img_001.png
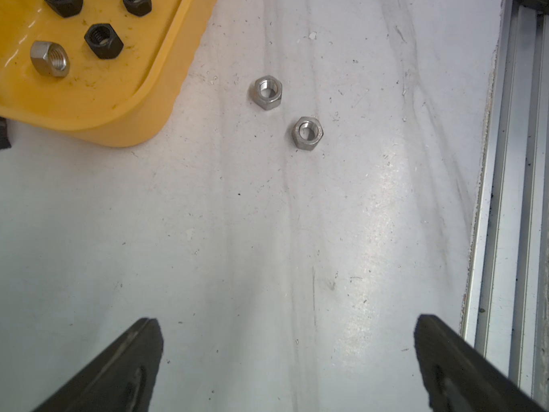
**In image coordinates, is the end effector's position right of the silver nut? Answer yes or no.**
Yes.

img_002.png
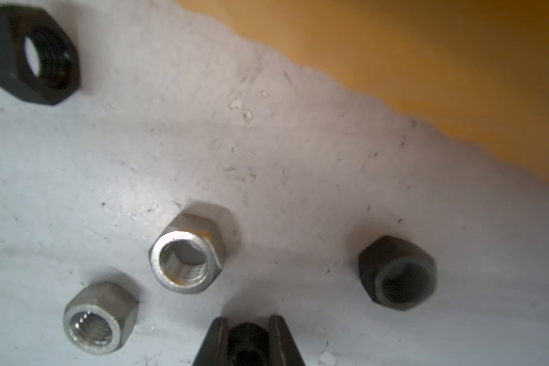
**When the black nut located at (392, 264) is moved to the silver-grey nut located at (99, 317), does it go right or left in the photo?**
Left.

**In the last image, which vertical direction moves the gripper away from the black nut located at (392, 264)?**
Down.

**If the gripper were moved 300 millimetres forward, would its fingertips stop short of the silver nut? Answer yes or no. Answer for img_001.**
No.

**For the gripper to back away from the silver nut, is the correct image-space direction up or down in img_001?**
Down.

